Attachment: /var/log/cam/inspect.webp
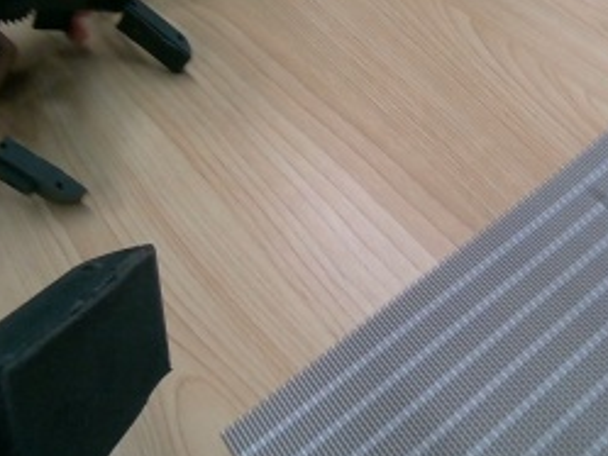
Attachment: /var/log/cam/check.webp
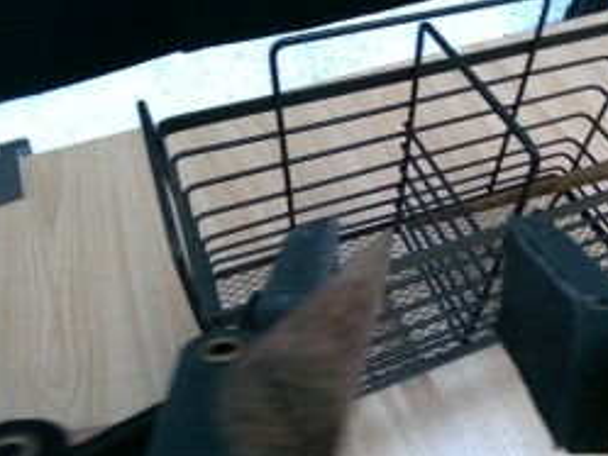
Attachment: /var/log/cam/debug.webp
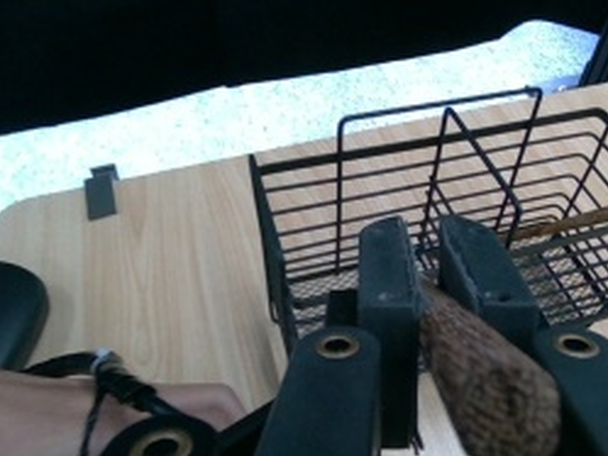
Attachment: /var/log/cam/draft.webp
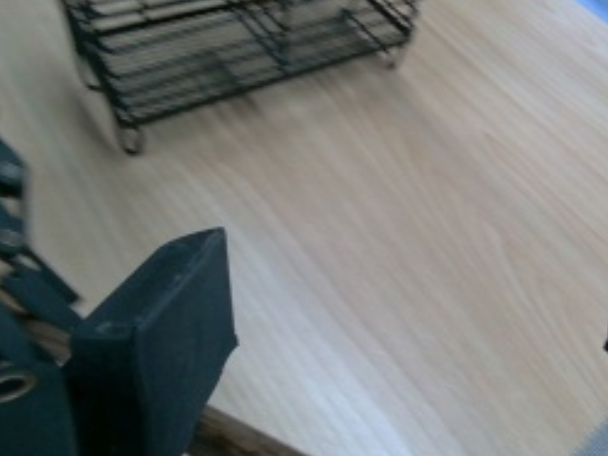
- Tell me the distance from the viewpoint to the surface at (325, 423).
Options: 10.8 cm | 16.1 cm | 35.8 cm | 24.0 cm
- 24.0 cm
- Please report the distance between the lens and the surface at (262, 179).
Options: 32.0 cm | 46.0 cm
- 32.0 cm
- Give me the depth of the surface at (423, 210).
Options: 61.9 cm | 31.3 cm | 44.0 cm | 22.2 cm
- 31.3 cm
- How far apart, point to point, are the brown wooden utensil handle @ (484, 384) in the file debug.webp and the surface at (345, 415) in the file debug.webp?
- 1.8 cm
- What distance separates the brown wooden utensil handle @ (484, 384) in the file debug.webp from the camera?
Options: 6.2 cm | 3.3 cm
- 6.2 cm
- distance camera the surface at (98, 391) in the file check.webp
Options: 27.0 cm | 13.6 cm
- 27.0 cm
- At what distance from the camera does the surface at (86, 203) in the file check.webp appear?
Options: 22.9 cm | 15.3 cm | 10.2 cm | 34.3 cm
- 34.3 cm
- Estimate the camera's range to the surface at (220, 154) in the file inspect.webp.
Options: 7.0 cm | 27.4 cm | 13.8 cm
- 27.4 cm
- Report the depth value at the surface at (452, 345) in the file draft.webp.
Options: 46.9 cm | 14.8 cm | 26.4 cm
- 26.4 cm
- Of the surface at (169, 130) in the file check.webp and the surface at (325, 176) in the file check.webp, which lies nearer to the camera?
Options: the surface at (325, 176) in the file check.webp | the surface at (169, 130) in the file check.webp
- the surface at (169, 130) in the file check.webp
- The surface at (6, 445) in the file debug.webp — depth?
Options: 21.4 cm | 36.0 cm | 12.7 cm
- 21.4 cm
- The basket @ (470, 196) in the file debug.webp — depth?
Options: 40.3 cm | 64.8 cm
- 40.3 cm
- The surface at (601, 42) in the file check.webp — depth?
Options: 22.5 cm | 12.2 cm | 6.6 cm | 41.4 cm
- 41.4 cm
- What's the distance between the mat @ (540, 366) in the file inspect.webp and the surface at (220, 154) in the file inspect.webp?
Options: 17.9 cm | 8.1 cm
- 17.9 cm
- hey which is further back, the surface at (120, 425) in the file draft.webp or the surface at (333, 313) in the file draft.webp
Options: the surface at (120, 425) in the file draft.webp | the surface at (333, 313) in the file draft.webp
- the surface at (333, 313) in the file draft.webp
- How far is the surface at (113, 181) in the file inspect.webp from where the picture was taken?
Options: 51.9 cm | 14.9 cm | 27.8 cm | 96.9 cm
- 27.8 cm
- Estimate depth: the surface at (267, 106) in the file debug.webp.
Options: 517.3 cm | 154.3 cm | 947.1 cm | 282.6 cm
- 154.3 cm
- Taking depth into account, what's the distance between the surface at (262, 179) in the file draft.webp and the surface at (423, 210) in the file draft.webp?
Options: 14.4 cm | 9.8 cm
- 9.8 cm
